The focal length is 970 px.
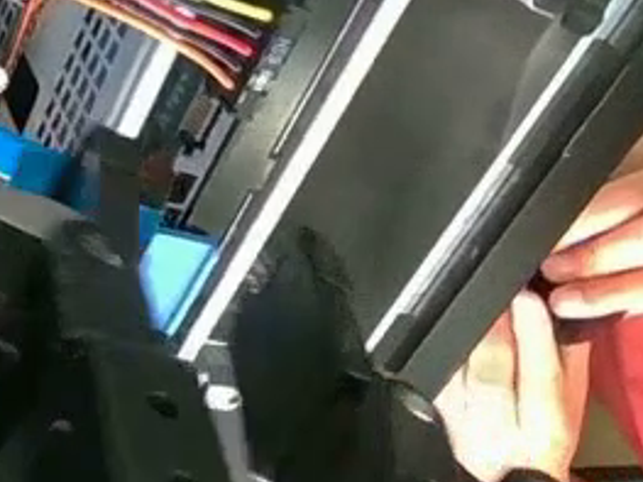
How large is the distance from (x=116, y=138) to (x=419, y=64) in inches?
5.65

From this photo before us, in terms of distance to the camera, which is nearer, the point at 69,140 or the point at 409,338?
the point at 69,140

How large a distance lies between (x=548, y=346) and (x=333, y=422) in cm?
37.7

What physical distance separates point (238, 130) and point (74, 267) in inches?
3.84

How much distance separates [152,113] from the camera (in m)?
0.203

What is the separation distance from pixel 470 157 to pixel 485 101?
15mm

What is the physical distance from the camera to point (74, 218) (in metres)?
0.121

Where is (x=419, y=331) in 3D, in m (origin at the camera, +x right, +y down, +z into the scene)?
(0.023, 0.022, 0.246)

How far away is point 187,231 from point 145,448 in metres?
0.138

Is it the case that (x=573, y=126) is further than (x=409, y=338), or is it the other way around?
(x=409, y=338)

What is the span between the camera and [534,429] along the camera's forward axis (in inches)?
20.41

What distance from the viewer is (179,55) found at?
19.7 cm

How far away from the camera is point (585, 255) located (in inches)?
18.77

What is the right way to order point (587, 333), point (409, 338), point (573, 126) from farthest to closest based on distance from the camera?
point (587, 333), point (409, 338), point (573, 126)

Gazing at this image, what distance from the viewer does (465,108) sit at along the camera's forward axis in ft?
0.826

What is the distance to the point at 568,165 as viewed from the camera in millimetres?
227

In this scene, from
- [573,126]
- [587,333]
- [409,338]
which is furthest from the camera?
[587,333]

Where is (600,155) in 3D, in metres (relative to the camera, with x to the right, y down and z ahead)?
(0.060, -0.018, 0.229)

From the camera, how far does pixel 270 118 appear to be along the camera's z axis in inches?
8.21

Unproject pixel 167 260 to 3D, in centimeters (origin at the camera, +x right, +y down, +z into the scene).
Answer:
(-3.4, 0.4, 21.2)

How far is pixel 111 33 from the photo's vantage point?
0.216 meters

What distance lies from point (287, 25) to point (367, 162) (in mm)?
103
